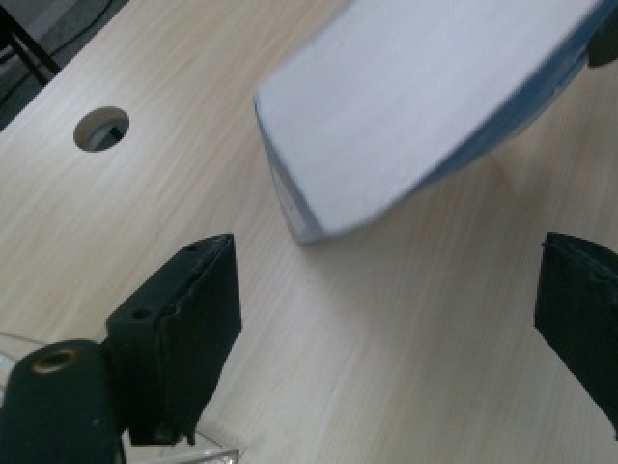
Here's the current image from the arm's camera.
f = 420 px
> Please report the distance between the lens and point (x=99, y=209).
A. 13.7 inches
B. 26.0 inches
A. 13.7 inches
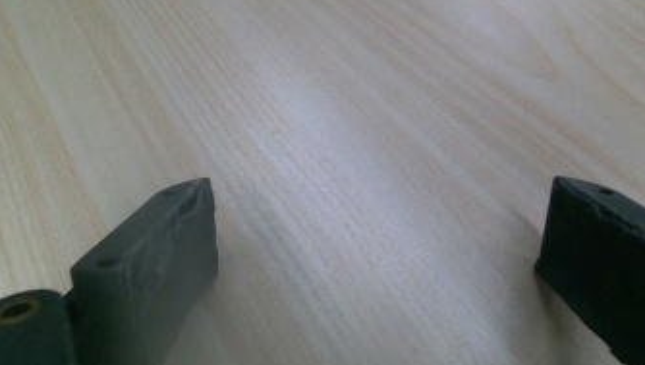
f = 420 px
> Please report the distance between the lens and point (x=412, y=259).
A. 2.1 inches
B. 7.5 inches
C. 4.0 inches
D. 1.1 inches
C. 4.0 inches
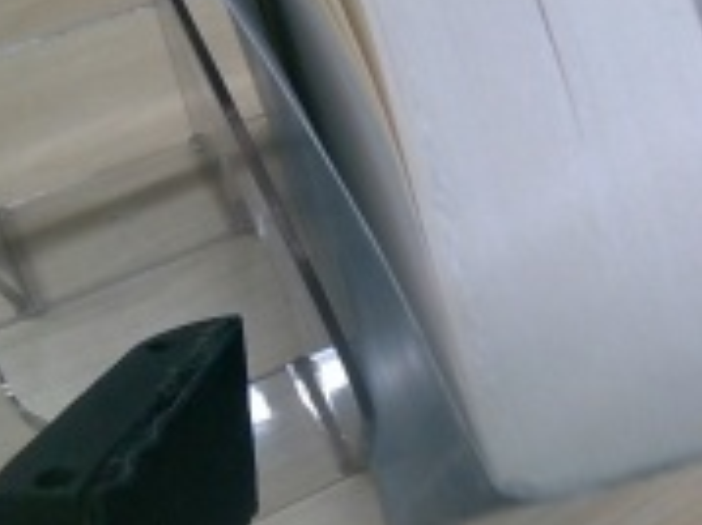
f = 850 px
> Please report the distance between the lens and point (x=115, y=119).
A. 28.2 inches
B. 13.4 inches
B. 13.4 inches
